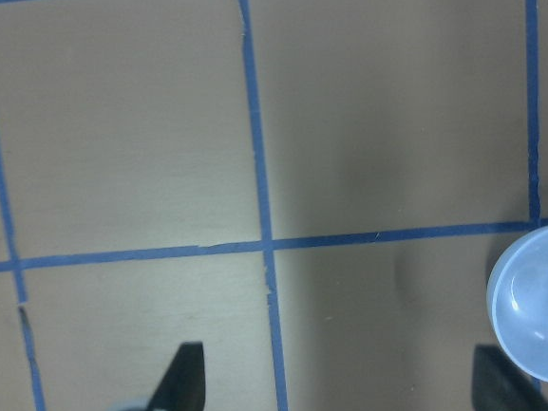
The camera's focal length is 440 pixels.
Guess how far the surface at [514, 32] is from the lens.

37.1 centimetres

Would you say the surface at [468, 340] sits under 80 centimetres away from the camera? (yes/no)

yes

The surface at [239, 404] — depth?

42.7 centimetres

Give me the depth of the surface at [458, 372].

41.1 centimetres

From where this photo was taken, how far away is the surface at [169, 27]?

38.9 centimetres

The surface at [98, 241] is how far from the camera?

41.6 centimetres

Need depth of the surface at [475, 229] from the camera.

39.4 centimetres

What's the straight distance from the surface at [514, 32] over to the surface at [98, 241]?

41.4 centimetres

